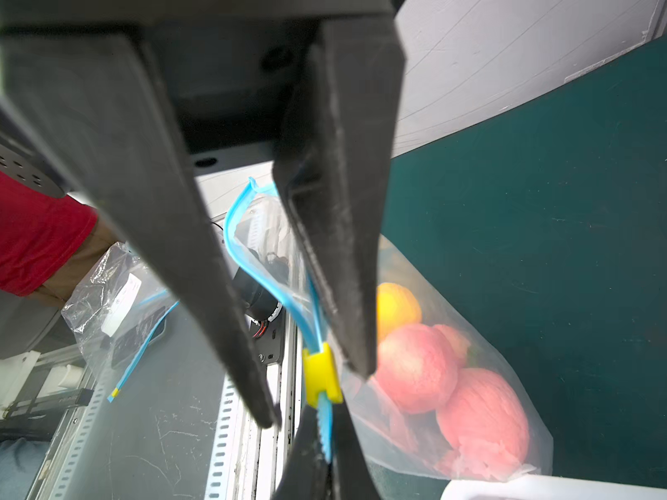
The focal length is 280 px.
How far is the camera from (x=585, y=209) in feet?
1.343

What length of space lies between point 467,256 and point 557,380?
6.86 inches

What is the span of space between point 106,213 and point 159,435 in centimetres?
59.5

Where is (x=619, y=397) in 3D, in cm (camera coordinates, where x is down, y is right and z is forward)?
(13.9, 28.6, 30.1)

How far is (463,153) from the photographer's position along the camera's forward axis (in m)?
0.554

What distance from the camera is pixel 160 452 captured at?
46.4 centimetres

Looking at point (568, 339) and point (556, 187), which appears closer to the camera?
point (568, 339)

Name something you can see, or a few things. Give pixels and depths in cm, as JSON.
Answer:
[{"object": "slider", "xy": [320, 372], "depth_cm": 9.1}]

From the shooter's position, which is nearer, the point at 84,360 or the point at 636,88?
the point at 636,88

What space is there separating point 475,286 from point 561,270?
3.96 inches

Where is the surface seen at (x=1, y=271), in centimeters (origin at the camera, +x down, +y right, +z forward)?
(6.1, -98.9, 77.5)

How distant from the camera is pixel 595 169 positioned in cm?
43.4

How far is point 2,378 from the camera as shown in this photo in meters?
0.741

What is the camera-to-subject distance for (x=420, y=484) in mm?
317

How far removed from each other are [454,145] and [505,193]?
0.159m

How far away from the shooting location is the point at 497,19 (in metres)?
0.460

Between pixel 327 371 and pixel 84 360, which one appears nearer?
pixel 327 371

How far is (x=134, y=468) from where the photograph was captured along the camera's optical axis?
466mm
